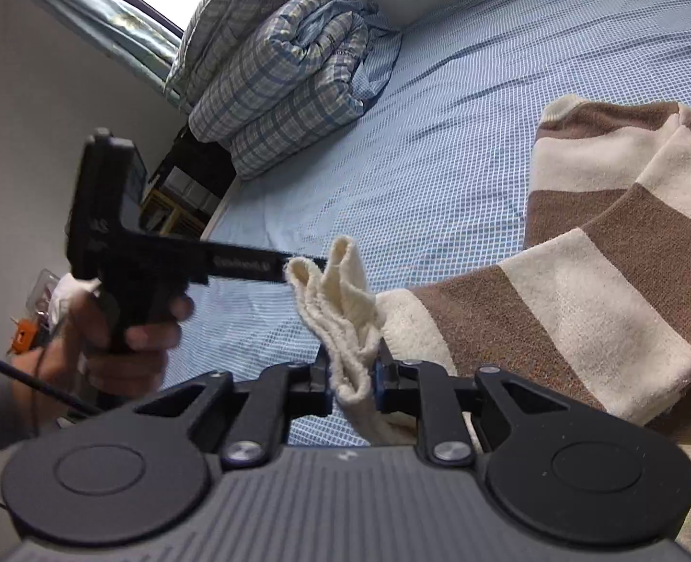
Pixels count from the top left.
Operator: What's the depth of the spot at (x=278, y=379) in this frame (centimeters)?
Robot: It's about 9.2 cm away.
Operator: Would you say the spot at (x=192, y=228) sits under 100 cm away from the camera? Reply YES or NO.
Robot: NO
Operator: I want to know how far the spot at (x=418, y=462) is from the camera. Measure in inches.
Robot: I'd say 2.3 in.
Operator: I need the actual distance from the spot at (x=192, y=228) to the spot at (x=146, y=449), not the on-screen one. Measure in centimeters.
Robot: Close to 203.9 cm.
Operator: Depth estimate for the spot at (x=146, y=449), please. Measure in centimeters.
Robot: That's 5.4 cm.
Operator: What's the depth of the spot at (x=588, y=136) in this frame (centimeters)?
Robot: Somewhere near 28.5 cm.
